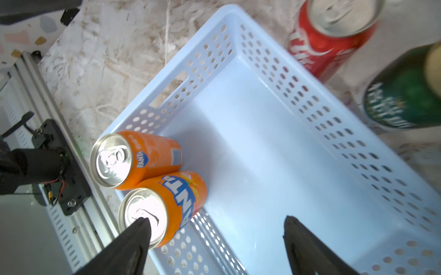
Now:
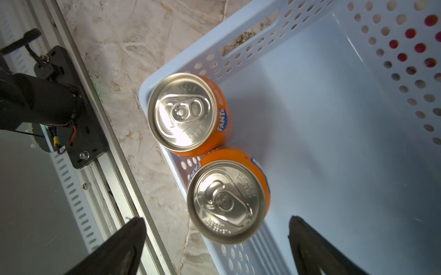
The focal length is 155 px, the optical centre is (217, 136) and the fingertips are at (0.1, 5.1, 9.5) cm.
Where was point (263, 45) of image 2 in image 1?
[190, 91]
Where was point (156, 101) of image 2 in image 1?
[96, 155]
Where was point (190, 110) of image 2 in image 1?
[116, 157]
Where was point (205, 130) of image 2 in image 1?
[127, 169]
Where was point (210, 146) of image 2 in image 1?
[137, 179]
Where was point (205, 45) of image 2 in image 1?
[136, 104]
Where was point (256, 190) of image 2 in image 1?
[164, 205]
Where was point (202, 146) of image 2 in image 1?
[126, 181]
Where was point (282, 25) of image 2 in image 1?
[196, 76]
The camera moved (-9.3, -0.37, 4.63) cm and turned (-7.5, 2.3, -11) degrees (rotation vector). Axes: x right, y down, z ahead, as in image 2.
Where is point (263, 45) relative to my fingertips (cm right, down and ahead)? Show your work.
In image 1: (190, 91)
Lens distortion: small
Without the rotation = (190, 91) rotated by (7.5, -2.3, 11) degrees = (194, 62)
Parallax in x = 194 − 263 = -69 px
Pixels from centre = 194 − 217 = -23 px
Depth = (focal length × move right − pixels from centre × move ahead) / parallax = (155 × (-9.3) − (-23) × 4.63) / (-69) = (-1441.5 − (-106.49)) / (-69) = -1335.01 / (-69) = 19.3 cm
Right of the camera ≈ 5.8 cm
Down from the camera ≈ -10.6 cm
Offset = (right, down, depth) − fingertips = (5.8, -10.6, 19.3) − (0.1, 5.1, 9.5) = (5.7, -15.7, 9.8) cm
Between the fingers? no
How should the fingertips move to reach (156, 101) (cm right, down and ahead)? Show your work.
In image 1: (96, 155)
Lens distortion: small
Without the rotation = (96, 155) rotated by (7.5, -2.3, 11) degrees = (86, 110)
Parallax in x = 86 − 156 = -70 px
Pixels from centre = 86 − 217 = -131 px
Depth = (focal length × move right − pixels from centre × move ahead) / parallax = (155 × (-9.3) − (-131) × 4.63) / (-70) = (-1441.5 − (-606.53)) / (-70) = -834.97 / (-70) = 11.9 cm
Right of the camera ≈ -4.7 cm
Down from the camera ≈ -2.5 cm
Offset = (right, down, depth) − fingertips = (-4.7, -2.5, 11.9) − (0.1, 5.1, 9.5) = (-4.8, -7.6, 2.4) cm
Between the fingers? no
